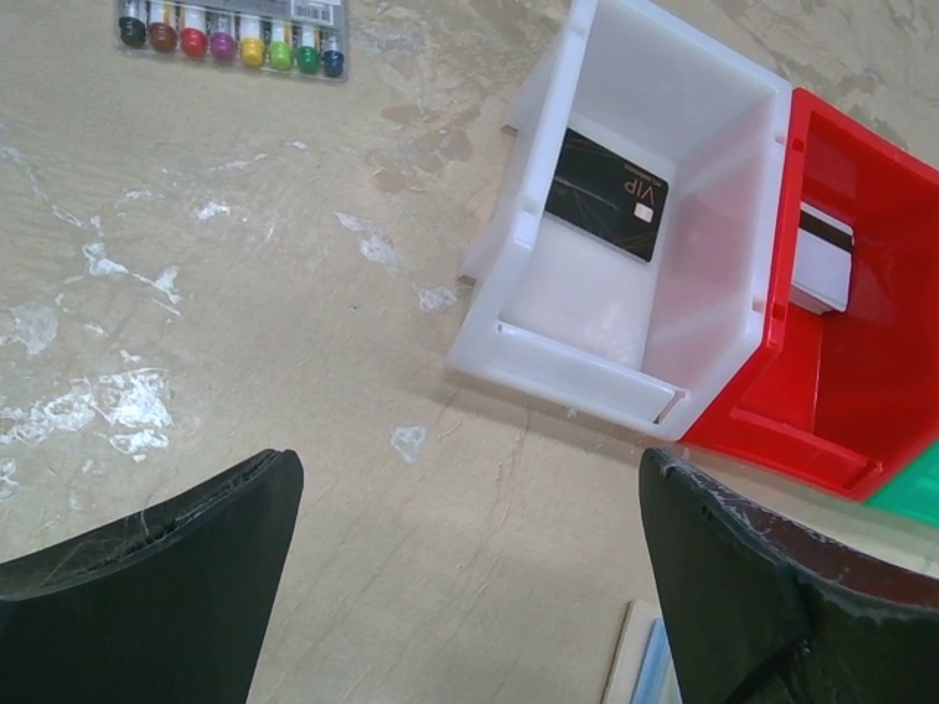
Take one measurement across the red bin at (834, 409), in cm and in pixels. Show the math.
Actual span ~ 18.2 cm
Opposite edges: (801, 480), (907, 154)
Span in pixels = sqrt((907 - 801)**2 + (480 - 154)**2) = 343 px
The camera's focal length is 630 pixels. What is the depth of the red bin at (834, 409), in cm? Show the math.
Depth = focal length * actual span / span in pixels = 630 * 18.2 / 343 = 33.4 cm
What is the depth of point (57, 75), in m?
0.26
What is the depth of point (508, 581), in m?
0.29
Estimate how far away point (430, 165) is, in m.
0.32
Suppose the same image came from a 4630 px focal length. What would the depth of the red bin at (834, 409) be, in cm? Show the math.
Depth = focal length * actual span / span in pixels = 4630 * 18.2 / 343 = 245.7 cm
